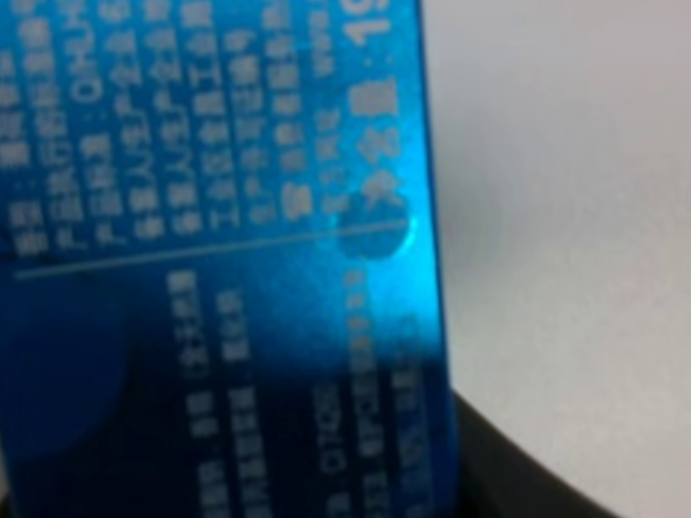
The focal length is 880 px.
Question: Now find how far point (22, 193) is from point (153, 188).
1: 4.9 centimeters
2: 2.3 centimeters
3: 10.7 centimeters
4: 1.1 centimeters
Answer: 4

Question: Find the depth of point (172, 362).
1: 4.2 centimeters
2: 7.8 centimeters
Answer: 2

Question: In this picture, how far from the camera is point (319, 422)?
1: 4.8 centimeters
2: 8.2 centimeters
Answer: 2

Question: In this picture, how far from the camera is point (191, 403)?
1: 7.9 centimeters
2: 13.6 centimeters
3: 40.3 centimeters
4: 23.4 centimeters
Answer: 1

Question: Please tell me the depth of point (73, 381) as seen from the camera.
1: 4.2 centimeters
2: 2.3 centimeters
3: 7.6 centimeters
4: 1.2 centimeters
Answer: 3

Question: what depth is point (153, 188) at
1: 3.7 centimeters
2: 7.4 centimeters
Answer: 2

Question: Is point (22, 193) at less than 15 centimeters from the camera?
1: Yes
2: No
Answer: 1

